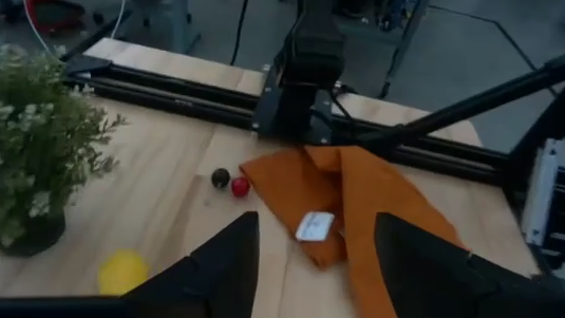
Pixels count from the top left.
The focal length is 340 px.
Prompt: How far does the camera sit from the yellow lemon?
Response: From the lens, the yellow lemon is about 32.0cm away.

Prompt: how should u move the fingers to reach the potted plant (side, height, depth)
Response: Using the gripper's own axes, the move from the fingertips to the potted plant is 19.2cm to the left, 0.1cm up and 13.4cm forward.

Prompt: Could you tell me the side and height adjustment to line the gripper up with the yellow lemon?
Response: Aiming the tool tip at the yellow lemon without moving forward requires 16.5cm to the left and 14.1cm down.

